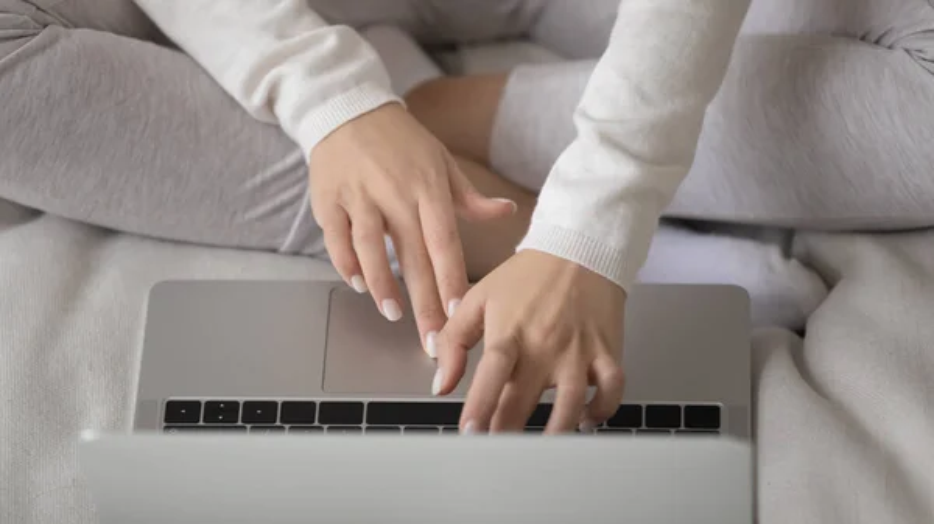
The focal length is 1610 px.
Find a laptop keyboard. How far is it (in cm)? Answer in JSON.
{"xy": [405, 419], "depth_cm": 79.6}
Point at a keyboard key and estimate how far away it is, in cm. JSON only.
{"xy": [413, 414], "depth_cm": 79.6}
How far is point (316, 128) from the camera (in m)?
0.847
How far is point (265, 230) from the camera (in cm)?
89.5
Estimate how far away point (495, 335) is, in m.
0.731
